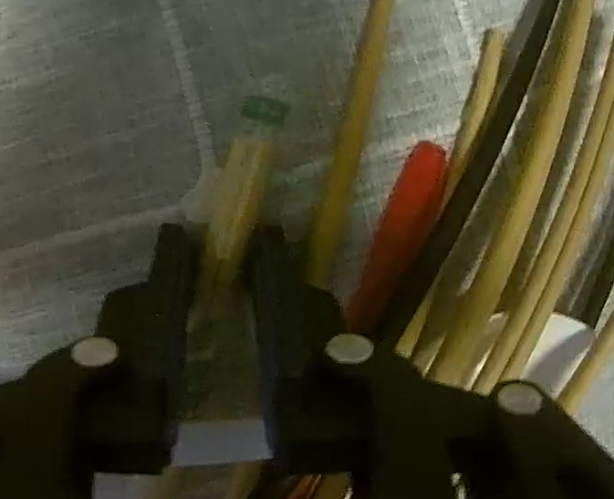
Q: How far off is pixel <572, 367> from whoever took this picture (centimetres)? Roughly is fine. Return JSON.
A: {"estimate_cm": 14}
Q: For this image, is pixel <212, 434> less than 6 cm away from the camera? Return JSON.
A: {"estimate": false}
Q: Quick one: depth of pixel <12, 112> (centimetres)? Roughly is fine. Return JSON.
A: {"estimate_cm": 12}
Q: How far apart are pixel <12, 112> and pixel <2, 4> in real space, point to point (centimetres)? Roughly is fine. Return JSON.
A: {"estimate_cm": 3}
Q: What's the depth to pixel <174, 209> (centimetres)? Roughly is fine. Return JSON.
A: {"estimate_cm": 13}
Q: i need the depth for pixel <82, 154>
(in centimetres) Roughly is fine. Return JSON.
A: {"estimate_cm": 12}
